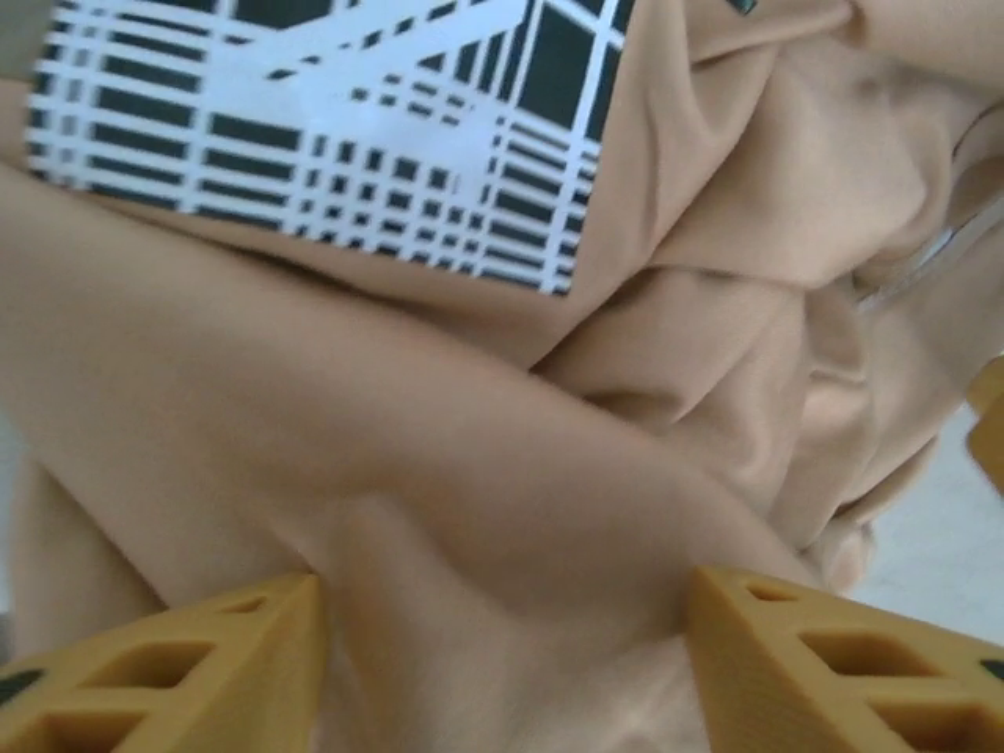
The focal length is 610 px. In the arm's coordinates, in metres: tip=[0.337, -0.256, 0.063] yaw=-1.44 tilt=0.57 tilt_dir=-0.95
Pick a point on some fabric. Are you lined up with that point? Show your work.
Fabric: at (504, 466)
Spot straight below the gripper: (500, 595)
Gap right in the picture: about -0.002 m
Gap up in the picture: about 0.022 m
Picture right, in the arm's axes = (cos(yaw), sin(yaw)) = (cos(-1.44), sin(-1.44)) = (0.130, -0.991)
Picture up, in the arm's axes = (-sin(yaw), cos(yaw)) = (0.991, 0.130)
Move = gap right * picture right + gap up * picture up = -0.002 * (0.130, -0.991) + 0.022 * (0.991, 0.130) = (0.022, 0.005) m
Target = tip + move = (0.337, -0.256) + (0.022, 0.005) = (0.359, -0.251) m
Length of the move = sqrt(0.022^2 + 0.005^2) = 0.023 m
Lined up (within 0.02 m)? 0.023 >= 0.02, so no
